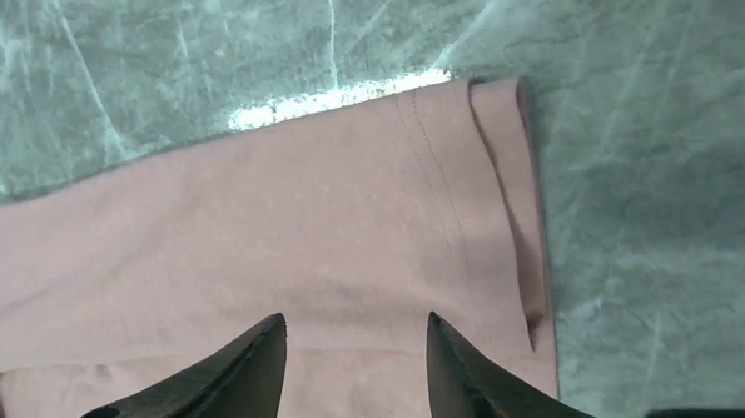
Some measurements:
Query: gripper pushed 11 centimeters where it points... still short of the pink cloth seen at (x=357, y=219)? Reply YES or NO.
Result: NO
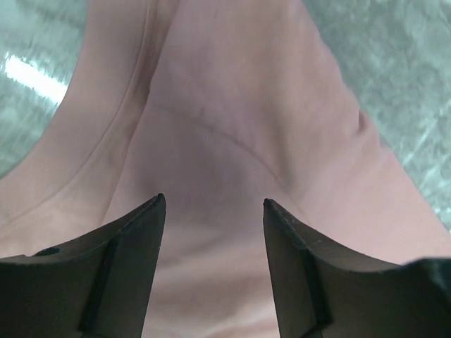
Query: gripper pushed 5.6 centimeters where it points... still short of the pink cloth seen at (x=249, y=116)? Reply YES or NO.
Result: NO
